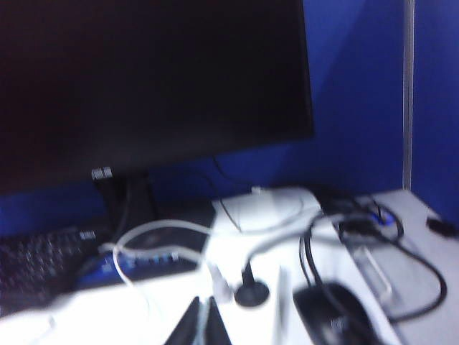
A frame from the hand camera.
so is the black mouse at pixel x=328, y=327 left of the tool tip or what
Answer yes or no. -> no
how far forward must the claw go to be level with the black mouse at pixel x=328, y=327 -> 125 mm
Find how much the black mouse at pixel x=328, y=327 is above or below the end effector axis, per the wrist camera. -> 203 mm down
